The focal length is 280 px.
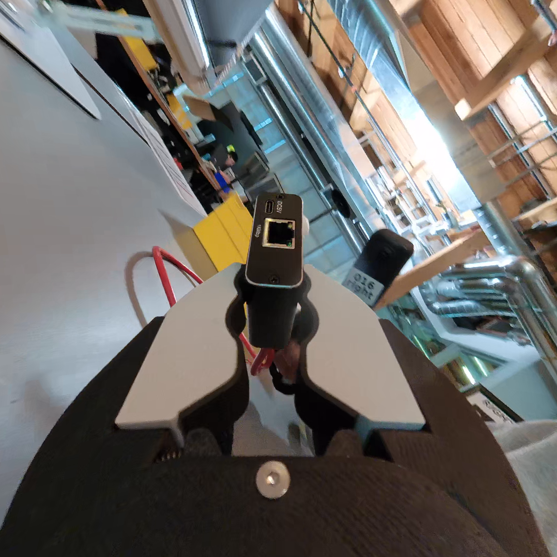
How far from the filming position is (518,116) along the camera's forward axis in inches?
107.18

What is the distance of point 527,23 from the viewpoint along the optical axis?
2299mm

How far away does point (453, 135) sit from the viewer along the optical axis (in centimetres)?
253.4

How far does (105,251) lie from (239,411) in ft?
0.56

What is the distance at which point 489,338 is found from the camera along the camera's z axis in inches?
142.17

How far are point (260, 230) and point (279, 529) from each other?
0.320 ft

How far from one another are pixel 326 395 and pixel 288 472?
0.069 feet

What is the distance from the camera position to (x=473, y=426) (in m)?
0.06

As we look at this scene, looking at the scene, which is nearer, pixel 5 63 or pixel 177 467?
pixel 177 467

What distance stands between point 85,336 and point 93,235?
3.44 inches

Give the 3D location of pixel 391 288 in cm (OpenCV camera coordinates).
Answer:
(120.7, 12.2, 306.0)

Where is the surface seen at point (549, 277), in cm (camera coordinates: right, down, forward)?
(264.5, 0.4, 280.2)

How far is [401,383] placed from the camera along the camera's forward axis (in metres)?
0.07

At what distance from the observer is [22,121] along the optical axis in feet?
0.63

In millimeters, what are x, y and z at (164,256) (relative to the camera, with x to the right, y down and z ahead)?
(-115, -21, 285)

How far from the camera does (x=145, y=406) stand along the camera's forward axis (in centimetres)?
6.5

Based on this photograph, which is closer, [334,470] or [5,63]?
[334,470]

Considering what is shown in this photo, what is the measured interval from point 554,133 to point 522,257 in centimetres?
111.3

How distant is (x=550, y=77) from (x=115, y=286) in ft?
11.64

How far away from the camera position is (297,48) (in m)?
4.83
